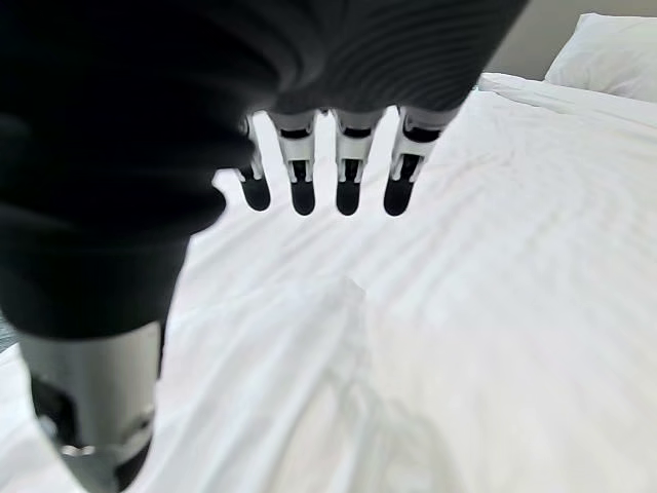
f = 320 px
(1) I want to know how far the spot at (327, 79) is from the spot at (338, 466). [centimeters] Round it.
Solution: 20cm
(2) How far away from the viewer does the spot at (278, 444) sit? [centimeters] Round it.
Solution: 21cm
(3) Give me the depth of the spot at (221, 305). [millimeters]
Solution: 308mm
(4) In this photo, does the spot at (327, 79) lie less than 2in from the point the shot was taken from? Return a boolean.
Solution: false
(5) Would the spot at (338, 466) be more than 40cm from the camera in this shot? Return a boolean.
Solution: false
